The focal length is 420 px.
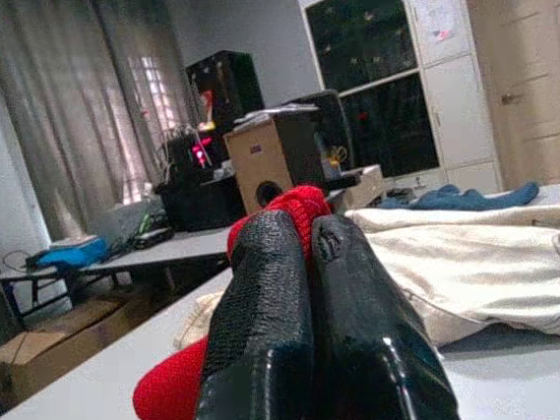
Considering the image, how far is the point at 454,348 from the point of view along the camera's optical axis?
16.85 inches

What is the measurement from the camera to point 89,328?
123.2 centimetres

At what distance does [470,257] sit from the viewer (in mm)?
471

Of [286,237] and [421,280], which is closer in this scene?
[286,237]

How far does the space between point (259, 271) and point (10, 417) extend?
626mm

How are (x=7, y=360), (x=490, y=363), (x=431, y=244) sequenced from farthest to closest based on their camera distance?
(x=7, y=360), (x=431, y=244), (x=490, y=363)

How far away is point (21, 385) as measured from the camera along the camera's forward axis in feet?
3.64

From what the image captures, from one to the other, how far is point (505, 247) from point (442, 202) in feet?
1.22

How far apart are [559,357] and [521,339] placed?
0.04 m

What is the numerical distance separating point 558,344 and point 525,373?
0.06m

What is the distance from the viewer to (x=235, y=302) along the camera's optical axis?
0.07 m

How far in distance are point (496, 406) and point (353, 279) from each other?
34.1 cm

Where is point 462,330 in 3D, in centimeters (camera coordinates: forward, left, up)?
(41.5, -18.1, -11.9)

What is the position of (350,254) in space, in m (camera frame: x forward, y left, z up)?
(0.074, -0.012, -0.008)

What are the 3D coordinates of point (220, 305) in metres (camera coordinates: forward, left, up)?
(0.069, 0.010, -0.016)

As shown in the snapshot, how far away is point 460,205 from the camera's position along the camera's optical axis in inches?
30.87

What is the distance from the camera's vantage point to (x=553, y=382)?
0.34m

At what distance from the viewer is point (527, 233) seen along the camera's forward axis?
45.6 centimetres

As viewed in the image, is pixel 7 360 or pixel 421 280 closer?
pixel 421 280

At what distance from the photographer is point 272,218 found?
8.6 centimetres

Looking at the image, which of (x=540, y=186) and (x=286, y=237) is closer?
(x=286, y=237)

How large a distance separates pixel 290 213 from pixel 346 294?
36mm

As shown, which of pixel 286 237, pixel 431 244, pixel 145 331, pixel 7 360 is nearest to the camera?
pixel 286 237
